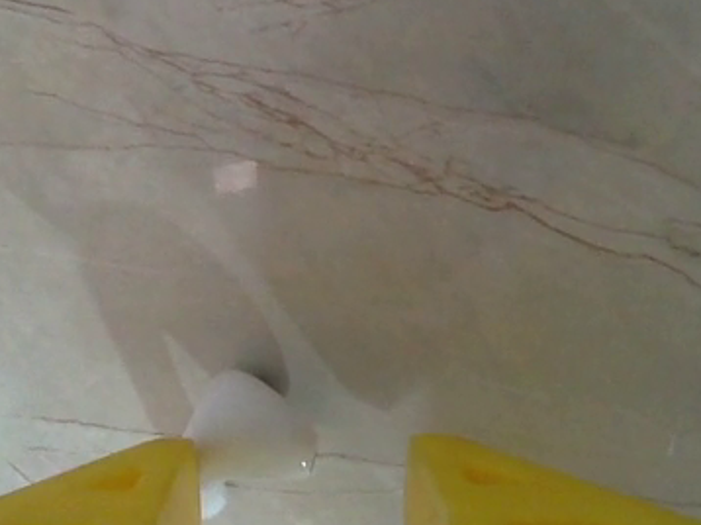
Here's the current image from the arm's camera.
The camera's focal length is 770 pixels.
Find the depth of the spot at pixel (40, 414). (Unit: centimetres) 12.4 centimetres
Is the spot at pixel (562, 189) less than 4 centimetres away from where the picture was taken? no
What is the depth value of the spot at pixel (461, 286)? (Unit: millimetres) 85 millimetres
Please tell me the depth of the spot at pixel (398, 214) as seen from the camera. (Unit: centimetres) 8.2 centimetres
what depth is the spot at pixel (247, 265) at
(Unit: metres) 0.092 metres
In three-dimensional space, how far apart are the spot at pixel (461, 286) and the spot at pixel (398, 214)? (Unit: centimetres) 1.1 centimetres
